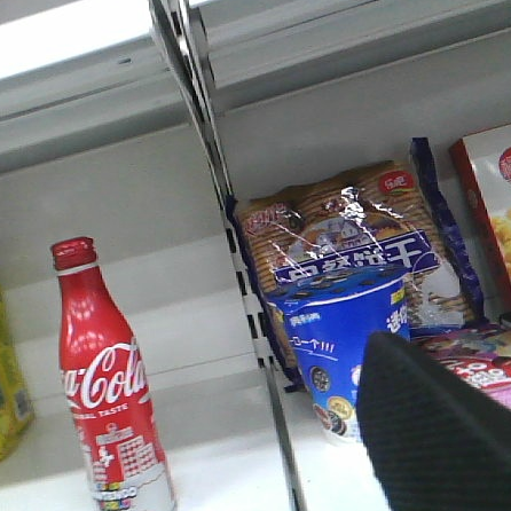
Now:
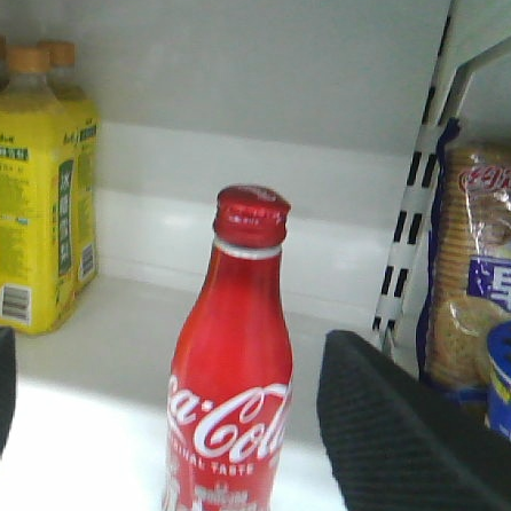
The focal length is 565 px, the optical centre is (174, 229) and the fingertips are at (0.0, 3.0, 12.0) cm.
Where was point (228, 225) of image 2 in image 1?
[59, 259]
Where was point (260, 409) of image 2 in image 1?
[115, 360]
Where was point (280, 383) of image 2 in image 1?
[123, 343]
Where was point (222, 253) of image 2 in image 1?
[62, 277]
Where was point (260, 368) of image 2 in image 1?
[106, 335]
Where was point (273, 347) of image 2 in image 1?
[110, 321]
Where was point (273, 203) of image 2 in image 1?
[80, 238]
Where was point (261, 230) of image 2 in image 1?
[78, 253]
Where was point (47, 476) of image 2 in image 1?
out of view
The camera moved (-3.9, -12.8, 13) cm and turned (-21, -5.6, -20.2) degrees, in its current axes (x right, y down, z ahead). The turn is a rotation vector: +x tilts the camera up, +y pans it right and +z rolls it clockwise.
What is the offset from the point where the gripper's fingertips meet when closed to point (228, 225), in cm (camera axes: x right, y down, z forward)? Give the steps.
Same point in image 1: (59, 259)
Lens distortion: small
Without the rotation = (59, 259) rotated by (21, 5.6, 20.2) degrees = (144, 17)
Shift in y = 17 - 225 = -208 px
Pixels from centre = 17 - 229 = -212 px
Depth = (focal length · move down - pixels from centre · move ahead) / shift = (565 · (-12.8) - (-212) · 13) / (-208) = (-7232 - (-2756)) / (-208) = -4476 / (-208) = 21.5 cm
Right of the camera = (x - centre x) · depth / focal length = (228 - 174) · 21.5 / 565 = 2.1 cm
Down from the camera = (y - centre y) · depth / focal length = (225 - 229) · 21.5 / 565 = -0.2 cm
From the fingertips = (right, down, depth) - fingertips = (2.1, -0.2, 21.5) - (0.0, 3.0, 12.0) = (2.1, -3.2, 9.5) cm
Between the fingers? no
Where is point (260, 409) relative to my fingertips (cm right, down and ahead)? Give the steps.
Same point in image 1: (115, 360)
Lens distortion: small
Without the rotation = (115, 360) rotated by (21, 5.6, 20.2) degrees = (166, 136)
Shift in y = 136 - 409 = -273 px
Pixels from centre = 136 - 229 = -93 px
Depth = (focal length · move down - pixels from centre · move ahead) / shift = (565 · (-12.8) - (-93) · 13) / (-273) = (-7232 - (-1209)) / (-273) = -6023 / (-273) = 22.1 cm
Right of the camera = (x - centre x) · depth / focal length = (260 - 174) · 22.1 / 565 = 3.4 cm
Down from the camera = (y - centre y) · depth / focal length = (409 - 229) · 22.1 / 565 = 7.0 cm
From the fingertips = (right, down, depth) - fingertips = (3.4, 7.0, 22.1) - (0.0, 3.0, 12.0) = (3.4, 4.0, 10.1) cm
Between the fingers? no
